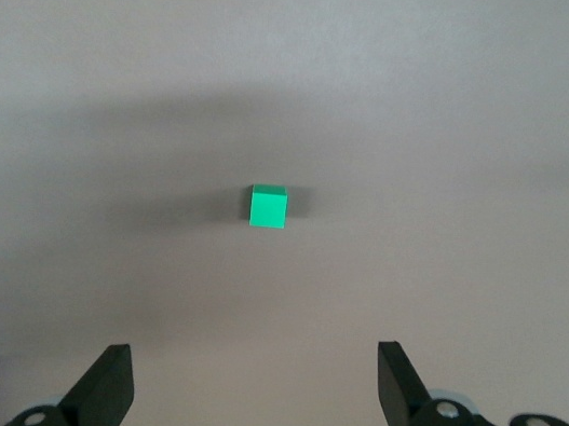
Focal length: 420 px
How much further along its pointing direction must the tool tip go to reach the level of the small green cube?
Options: 13 cm | 27 cm | 6 cm

27 cm

